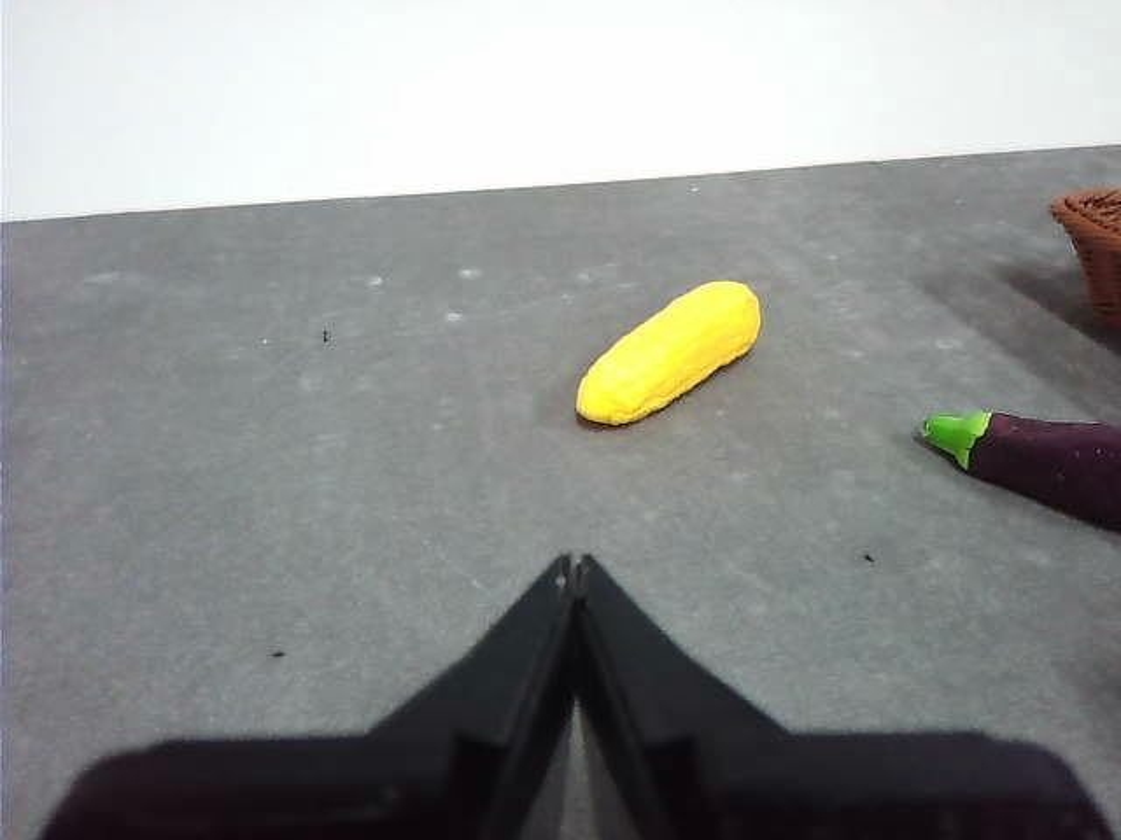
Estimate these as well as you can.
**Estimate the distance that separates the smaller glossy dark purple eggplant seen at x=1048, y=464 and the long yellow corn cob seen at x=671, y=350. No need to be exact.**
165 mm.

**Tell which is farther away: the long yellow corn cob or the smaller glossy dark purple eggplant.**
The long yellow corn cob.

**Could a parallel gripper set to 70 mm close around the long yellow corn cob? Write 1 for yes and 0 for no.**
1

